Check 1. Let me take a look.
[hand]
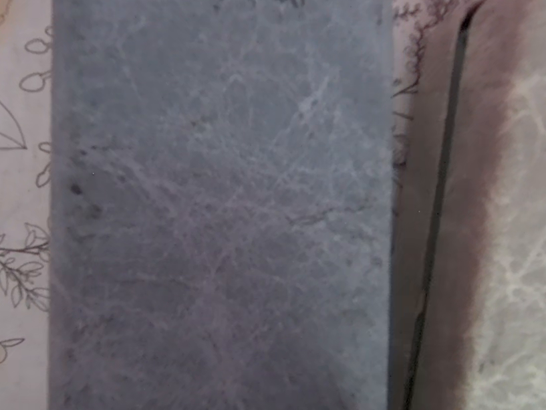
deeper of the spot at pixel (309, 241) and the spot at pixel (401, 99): The spot at pixel (401, 99).
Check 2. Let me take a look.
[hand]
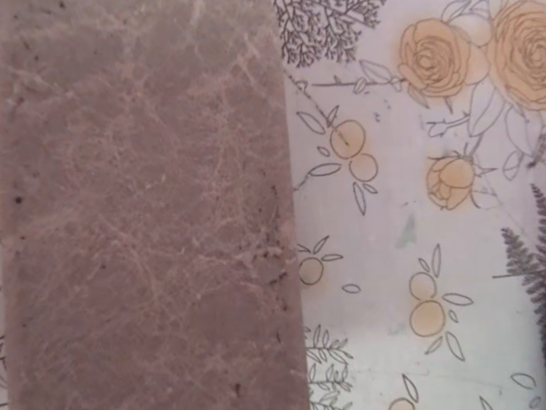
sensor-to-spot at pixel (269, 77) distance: 4.3 inches.
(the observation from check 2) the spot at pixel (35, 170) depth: 3.6 inches.
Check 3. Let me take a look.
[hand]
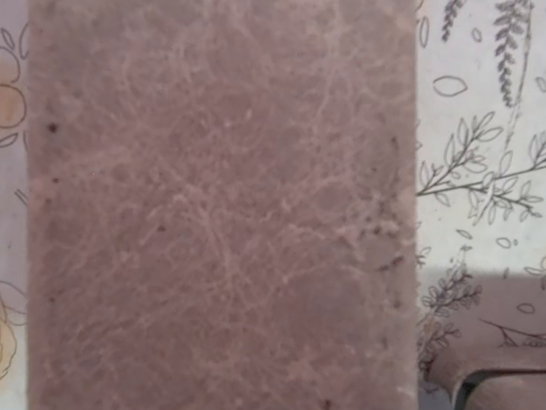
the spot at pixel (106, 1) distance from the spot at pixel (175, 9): 0.4 inches.
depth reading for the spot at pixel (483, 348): 6.1 inches.
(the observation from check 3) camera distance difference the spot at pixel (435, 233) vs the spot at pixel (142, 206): 3.1 inches.
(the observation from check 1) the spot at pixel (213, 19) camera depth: 3.3 inches.
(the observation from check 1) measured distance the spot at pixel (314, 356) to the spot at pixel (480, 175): 2.1 inches.
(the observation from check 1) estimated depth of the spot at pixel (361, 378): 3.5 inches.
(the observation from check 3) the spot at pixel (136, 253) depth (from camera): 2.7 inches.
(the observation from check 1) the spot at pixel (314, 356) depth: 3.4 inches.
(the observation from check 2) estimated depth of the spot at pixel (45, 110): 3.7 inches.
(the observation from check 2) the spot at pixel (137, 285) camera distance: 3.7 inches.
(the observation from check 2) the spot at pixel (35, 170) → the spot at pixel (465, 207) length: 5.2 inches.
